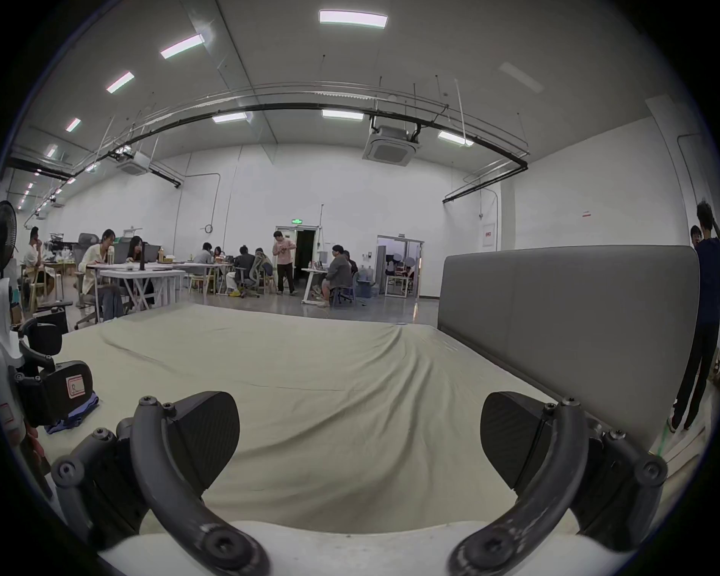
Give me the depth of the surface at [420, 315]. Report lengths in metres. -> 4.73
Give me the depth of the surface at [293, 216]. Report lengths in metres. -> 6.88
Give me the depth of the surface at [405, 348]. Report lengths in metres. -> 0.99
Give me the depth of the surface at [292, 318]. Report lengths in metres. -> 1.35
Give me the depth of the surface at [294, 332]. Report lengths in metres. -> 1.07
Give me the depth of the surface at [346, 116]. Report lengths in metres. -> 4.85
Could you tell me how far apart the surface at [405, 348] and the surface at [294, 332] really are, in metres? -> 0.57
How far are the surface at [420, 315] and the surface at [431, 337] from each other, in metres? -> 3.68
